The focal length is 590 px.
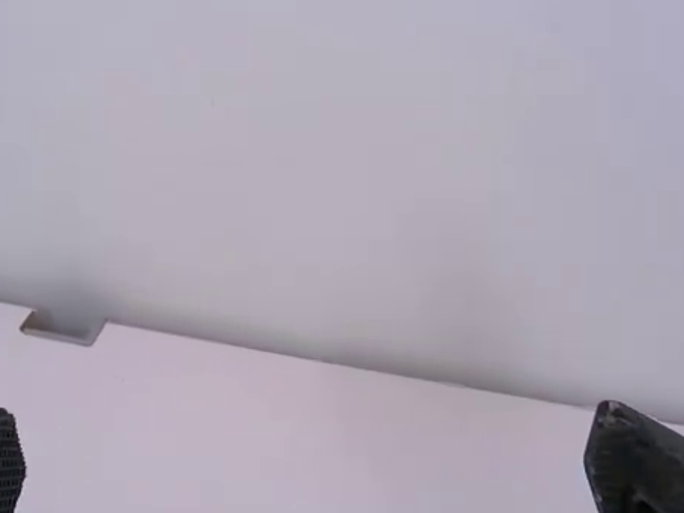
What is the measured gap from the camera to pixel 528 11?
1.214 ft

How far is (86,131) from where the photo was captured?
1.418 ft

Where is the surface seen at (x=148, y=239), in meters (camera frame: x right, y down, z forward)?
(-0.162, -0.014, 0.482)

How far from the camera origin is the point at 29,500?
36.6cm

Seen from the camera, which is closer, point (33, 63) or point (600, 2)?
point (600, 2)

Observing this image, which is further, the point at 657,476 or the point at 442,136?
the point at 442,136

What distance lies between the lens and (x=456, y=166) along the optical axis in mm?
429

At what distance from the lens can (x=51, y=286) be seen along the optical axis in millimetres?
517

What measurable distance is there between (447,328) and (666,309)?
0.558 ft

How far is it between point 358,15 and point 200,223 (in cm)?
20.3

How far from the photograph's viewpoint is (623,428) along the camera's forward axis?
0.089 meters

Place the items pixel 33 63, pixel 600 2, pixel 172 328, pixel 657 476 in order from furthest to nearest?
pixel 172 328 > pixel 33 63 > pixel 600 2 > pixel 657 476

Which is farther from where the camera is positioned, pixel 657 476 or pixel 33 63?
pixel 33 63

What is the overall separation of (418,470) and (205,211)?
0.252m

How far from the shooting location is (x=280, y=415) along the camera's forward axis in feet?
1.503

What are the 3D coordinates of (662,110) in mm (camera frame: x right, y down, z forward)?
(212, -97, 400)

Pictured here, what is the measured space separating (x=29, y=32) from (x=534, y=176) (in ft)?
1.231

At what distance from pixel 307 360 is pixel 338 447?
0.090 meters

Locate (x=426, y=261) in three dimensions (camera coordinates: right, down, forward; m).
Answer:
(0.066, 0.003, 0.474)

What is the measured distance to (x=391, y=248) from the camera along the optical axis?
47.0 centimetres

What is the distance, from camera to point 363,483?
0.423 meters

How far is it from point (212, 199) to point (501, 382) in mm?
298

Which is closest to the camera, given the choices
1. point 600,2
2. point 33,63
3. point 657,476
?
point 657,476
